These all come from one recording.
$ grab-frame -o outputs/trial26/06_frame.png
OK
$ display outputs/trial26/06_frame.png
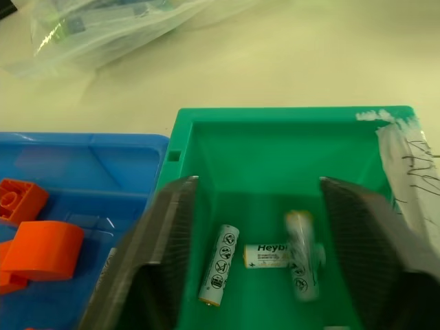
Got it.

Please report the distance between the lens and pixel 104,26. 26.5 cm
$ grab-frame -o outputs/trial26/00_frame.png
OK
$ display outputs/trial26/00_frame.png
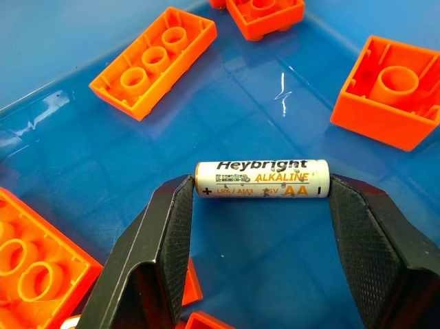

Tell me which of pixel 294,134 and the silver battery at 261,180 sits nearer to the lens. the silver battery at 261,180
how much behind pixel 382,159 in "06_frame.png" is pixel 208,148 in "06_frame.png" 3.9 cm
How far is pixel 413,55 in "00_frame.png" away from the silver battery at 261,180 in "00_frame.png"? 7.7 cm
